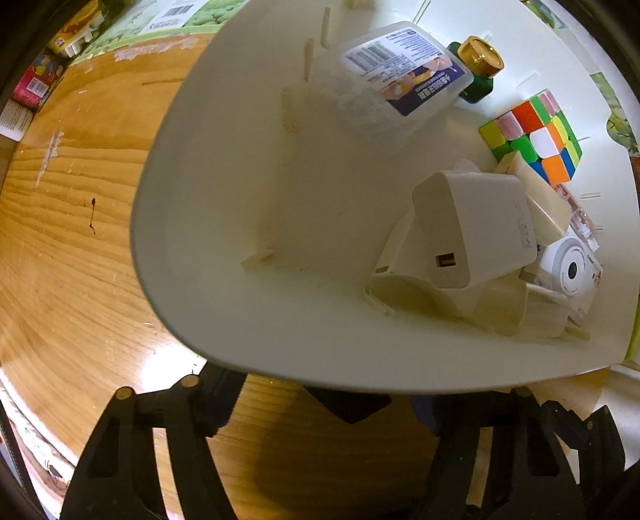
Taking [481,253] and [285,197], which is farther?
[285,197]

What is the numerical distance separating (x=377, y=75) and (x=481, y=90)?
9.2cm

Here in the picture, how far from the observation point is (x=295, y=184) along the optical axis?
4.53 inches

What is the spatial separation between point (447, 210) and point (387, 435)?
14.3cm

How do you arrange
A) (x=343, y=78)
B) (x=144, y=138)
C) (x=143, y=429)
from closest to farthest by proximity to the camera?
1. (x=143, y=429)
2. (x=343, y=78)
3. (x=144, y=138)

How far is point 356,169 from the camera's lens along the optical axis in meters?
0.119

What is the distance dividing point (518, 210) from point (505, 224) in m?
0.015

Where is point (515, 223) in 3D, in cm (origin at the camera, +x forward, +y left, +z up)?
(8.1, -8.5, 1.9)

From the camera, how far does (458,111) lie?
0.123 metres

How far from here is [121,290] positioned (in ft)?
0.365

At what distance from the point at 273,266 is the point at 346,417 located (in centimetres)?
8.2

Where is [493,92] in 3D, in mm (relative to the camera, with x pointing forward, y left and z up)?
(126, -145, 147)

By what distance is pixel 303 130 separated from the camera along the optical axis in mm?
113

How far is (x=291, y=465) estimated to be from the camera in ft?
0.416

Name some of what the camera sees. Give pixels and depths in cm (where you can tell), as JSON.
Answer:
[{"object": "blue label", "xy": [400, 68], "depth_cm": 8.4}, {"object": "gold-capped green bottle", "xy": [480, 60]}, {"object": "white charger", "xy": [472, 228], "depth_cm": 7.6}, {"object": "white plastic bin", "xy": [240, 328]}, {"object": "colourful puzzle cube", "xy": [534, 136]}, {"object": "wooden table", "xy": [68, 248]}]

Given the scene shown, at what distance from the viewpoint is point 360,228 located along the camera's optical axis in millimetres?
121

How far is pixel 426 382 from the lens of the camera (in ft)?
0.136

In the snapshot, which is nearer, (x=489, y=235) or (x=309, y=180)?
(x=489, y=235)
